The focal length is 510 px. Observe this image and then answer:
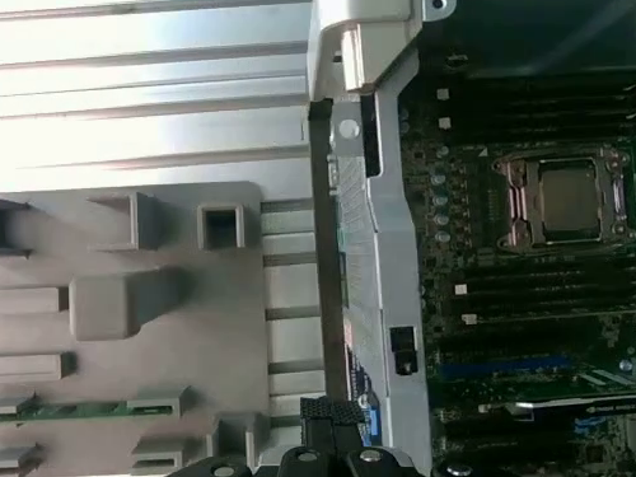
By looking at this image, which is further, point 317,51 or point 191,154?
point 191,154

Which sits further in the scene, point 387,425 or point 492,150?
point 492,150

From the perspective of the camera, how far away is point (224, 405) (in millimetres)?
363

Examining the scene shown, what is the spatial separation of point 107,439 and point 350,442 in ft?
0.954

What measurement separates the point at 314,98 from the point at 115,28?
0.576 feet

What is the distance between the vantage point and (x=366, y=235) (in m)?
0.229

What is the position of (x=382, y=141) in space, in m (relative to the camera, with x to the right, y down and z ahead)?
(0.028, -0.043, 0.225)

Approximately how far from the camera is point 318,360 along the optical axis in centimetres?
37.4

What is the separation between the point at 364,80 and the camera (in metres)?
0.212

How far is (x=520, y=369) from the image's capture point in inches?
13.86

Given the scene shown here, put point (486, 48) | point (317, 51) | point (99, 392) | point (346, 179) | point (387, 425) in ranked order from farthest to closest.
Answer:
point (99, 392) → point (486, 48) → point (346, 179) → point (317, 51) → point (387, 425)

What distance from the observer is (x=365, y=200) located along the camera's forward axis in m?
0.226

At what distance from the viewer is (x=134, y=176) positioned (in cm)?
36.9

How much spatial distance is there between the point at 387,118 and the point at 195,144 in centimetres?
19.2

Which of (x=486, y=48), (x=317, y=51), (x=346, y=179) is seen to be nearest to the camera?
(x=317, y=51)

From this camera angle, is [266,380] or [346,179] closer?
[346,179]

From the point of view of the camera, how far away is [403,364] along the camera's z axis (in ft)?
0.680

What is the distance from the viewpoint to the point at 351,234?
0.924ft

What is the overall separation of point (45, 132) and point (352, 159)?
252 millimetres

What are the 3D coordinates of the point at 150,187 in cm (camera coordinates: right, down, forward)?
(-12.2, -3.7, 36.3)

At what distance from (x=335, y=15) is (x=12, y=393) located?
1.097ft

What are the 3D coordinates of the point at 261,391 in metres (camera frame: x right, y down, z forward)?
(-0.041, 0.111, 0.365)

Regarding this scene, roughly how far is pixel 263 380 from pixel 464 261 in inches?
6.61
